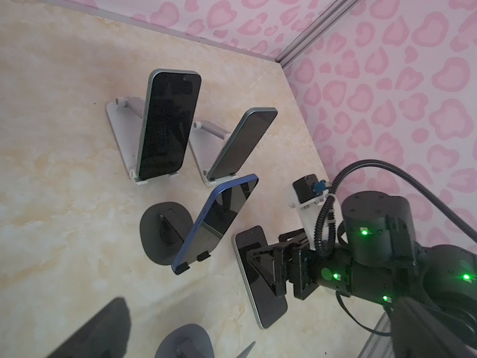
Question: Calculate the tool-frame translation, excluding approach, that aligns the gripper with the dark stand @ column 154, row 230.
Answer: 5.8 inches left; 6.6 inches down

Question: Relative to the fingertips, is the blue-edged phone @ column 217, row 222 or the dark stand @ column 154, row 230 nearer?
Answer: the blue-edged phone

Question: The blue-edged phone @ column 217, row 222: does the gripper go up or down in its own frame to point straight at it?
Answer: down

